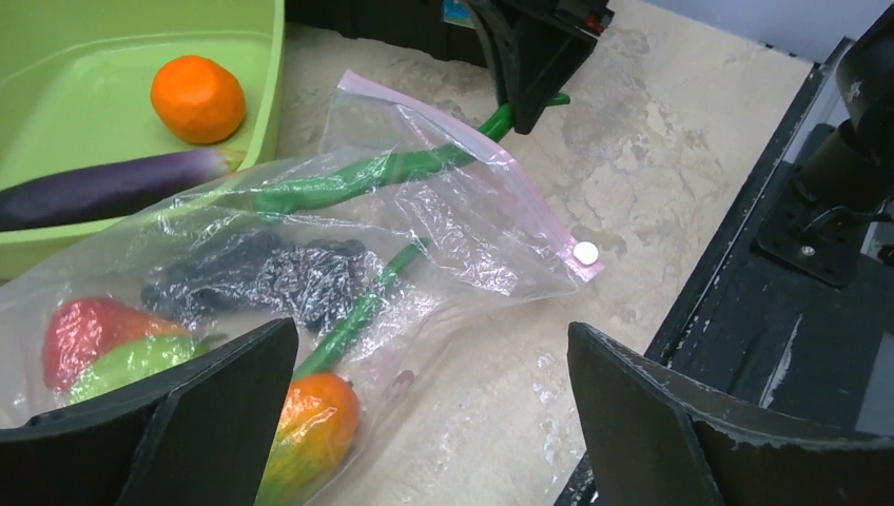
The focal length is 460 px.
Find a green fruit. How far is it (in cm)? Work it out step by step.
Pixel: (127, 365)
Edges: (73, 385), (192, 338)
Apparent size = sqrt((192 - 73)^2 + (385 - 338)^2) = 128 px
Physical size ≈ 6.5 cm
Distance from the camera = focal length * physical size / apparent size = 460 * 6.5 / 128 = 23.4 cm
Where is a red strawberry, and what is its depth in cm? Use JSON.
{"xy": [84, 328], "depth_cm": 25.4}
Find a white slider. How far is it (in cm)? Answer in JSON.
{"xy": [583, 252], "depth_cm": 30.0}
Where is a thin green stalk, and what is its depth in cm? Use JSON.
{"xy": [354, 316], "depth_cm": 27.6}
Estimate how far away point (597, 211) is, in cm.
39.8
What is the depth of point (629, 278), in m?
0.360
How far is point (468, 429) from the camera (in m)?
0.293
